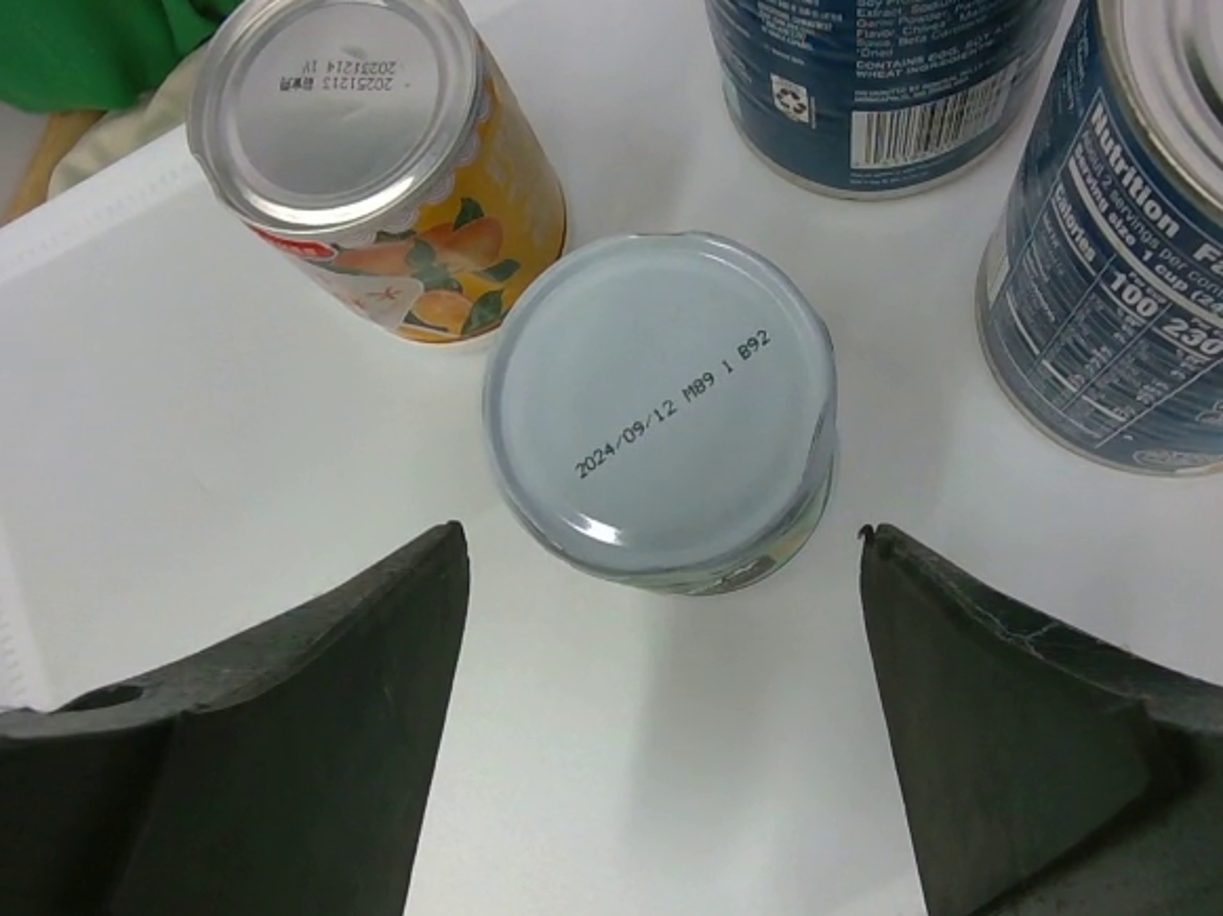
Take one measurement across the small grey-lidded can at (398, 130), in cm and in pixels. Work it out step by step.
Physical size ≈ 5.9 cm
Edges: (291, 255), (478, 38)
Size in the image = √((478 − 291)² + (255 − 38)²) = 286 px
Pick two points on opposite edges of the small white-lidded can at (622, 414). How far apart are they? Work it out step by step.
Physical size ≈ 6.2 cm
Edges: (485, 414), (834, 414)
Size in the image = 834 − 485 = 349 px
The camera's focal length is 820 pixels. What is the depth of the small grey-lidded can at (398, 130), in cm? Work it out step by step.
Distance = focal length × physical size / size in the image = 820 × 5.9 / 286 = 16.9 cm
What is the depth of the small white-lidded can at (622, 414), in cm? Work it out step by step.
Distance = focal length × physical size / size in the image = 820 × 6.2 / 349 = 14.6 cm
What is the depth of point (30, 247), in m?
0.258
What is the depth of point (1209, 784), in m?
0.054
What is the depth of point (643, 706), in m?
0.201
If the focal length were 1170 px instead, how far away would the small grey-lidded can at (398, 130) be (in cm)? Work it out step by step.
Distance = focal length × physical size / size in the image = 1170 × 5.9 / 286 = 24.1 cm
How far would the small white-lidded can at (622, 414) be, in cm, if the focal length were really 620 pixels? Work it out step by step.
Distance = focal length × physical size / size in the image = 620 × 6.2 / 349 = 11.0 cm
